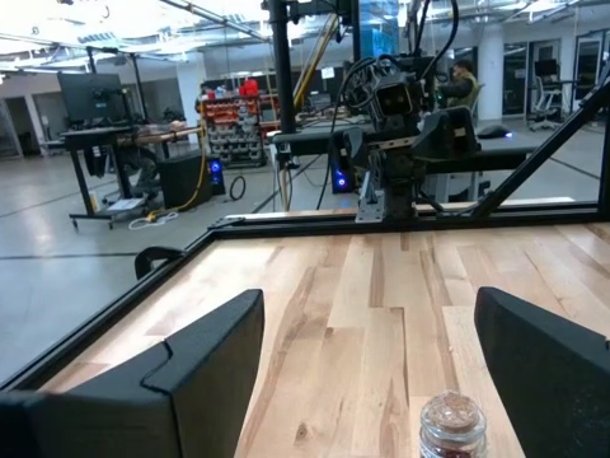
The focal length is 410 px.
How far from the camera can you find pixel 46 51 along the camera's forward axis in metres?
5.423

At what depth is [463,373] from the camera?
361 mm

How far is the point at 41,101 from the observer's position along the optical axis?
5.692 metres

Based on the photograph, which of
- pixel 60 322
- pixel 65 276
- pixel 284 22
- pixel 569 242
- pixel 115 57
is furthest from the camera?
pixel 115 57

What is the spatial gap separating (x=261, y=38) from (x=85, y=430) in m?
5.622

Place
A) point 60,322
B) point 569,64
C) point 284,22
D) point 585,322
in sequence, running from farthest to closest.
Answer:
1. point 569,64
2. point 60,322
3. point 284,22
4. point 585,322

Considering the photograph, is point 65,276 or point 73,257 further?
point 73,257

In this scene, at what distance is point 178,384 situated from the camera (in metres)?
0.062

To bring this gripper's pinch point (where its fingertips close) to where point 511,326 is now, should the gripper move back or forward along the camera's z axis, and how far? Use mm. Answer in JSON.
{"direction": "back", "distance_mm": 23}

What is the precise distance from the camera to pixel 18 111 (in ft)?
19.003

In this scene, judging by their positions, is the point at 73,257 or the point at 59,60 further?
the point at 59,60

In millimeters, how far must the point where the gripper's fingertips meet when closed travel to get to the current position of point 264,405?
290

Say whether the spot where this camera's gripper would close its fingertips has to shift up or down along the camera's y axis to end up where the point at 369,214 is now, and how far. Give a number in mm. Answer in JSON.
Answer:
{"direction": "up", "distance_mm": 49}

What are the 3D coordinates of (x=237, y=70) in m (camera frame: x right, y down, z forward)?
(-0.852, -2.011, 5.312)

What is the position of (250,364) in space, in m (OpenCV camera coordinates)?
(-0.012, 0.031, 0.095)

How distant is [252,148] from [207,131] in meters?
0.569

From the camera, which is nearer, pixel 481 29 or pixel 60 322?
pixel 60 322

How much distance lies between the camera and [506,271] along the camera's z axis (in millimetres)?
544

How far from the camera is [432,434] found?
0.803ft

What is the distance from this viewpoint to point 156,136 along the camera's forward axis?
4.672m

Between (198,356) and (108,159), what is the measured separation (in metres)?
5.302

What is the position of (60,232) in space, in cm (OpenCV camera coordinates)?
(-259.6, 3.5, 454.7)

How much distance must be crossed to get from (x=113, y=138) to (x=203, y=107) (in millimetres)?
1129

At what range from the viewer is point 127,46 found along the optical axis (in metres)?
5.283

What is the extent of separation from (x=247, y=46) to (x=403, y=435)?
18.107ft

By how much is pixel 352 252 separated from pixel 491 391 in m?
0.367

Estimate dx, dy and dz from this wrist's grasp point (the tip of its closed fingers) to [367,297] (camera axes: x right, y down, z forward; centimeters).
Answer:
(6.4, 6.7, 41.7)
